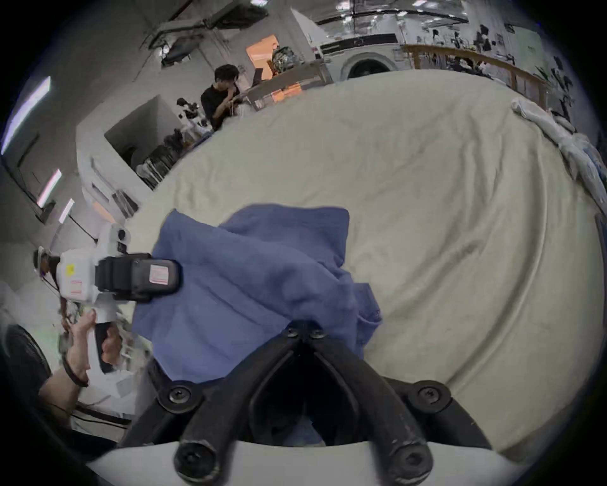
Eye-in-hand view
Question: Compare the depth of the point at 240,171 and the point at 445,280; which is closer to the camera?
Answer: the point at 445,280

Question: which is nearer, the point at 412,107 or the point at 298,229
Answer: the point at 298,229

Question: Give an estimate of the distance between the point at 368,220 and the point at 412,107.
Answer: 11.1 inches

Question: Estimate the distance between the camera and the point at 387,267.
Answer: 4.7 inches

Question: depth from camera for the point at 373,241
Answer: 5.4 inches

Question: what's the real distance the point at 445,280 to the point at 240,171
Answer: 14.1 inches

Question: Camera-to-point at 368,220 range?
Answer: 5.9 inches

